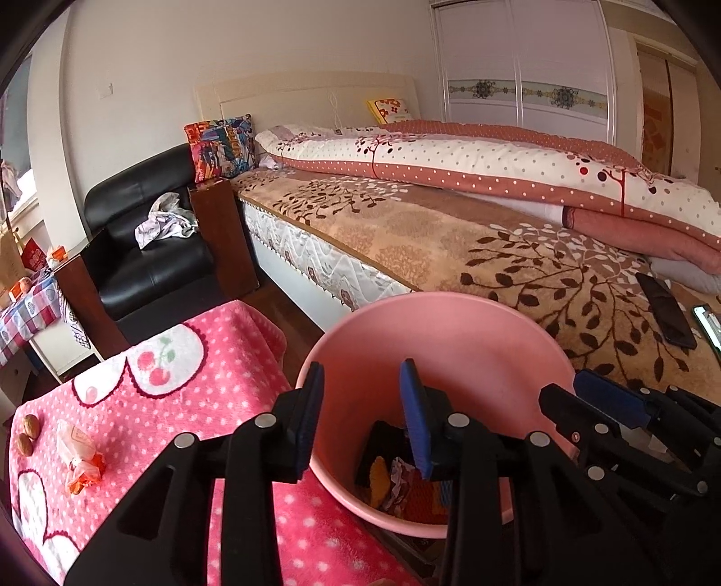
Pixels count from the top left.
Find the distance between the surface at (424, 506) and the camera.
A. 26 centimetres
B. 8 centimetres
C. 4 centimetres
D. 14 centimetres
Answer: A
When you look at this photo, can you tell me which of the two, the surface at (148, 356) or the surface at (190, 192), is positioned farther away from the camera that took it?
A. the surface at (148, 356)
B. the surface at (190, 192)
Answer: B
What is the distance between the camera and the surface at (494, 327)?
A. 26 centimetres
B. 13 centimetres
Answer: A
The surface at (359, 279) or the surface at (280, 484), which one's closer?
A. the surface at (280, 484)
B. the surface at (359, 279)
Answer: A
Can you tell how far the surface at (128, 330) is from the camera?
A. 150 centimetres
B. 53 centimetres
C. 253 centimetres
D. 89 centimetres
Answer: D
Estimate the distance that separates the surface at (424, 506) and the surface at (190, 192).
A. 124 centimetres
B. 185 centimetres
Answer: A
